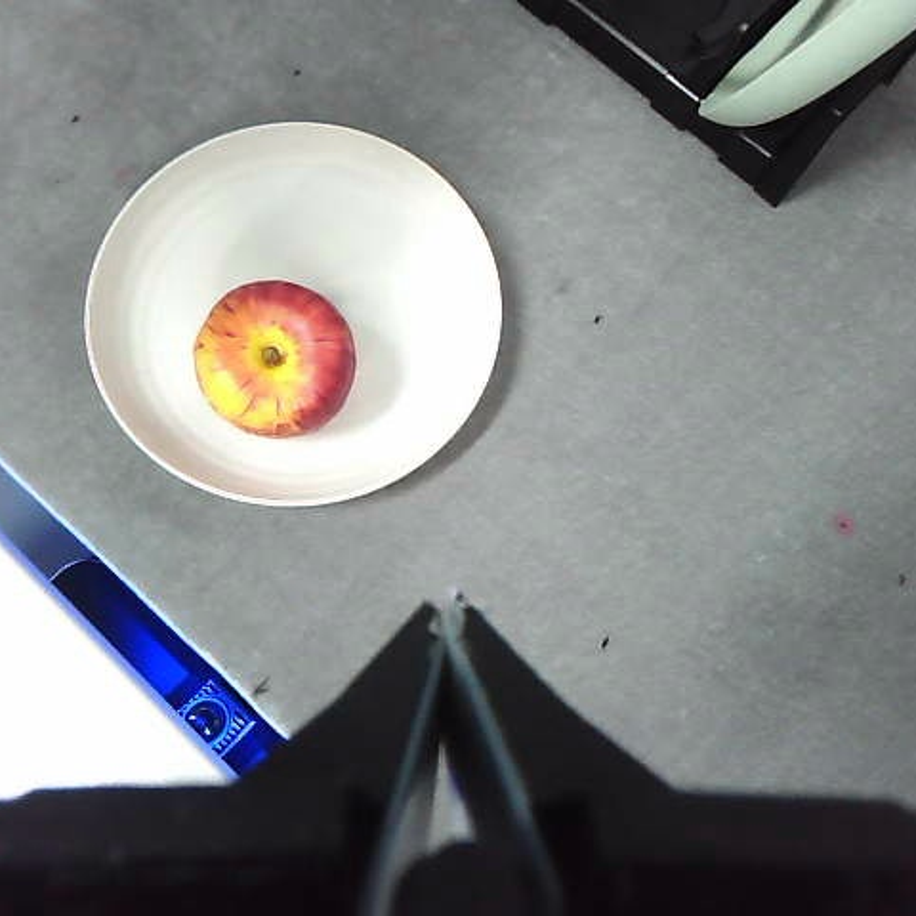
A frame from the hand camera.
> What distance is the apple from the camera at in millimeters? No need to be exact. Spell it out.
Three hundred seventy-four millimetres.
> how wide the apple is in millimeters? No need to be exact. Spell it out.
Sixty-eight millimetres.
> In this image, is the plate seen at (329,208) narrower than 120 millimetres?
No.
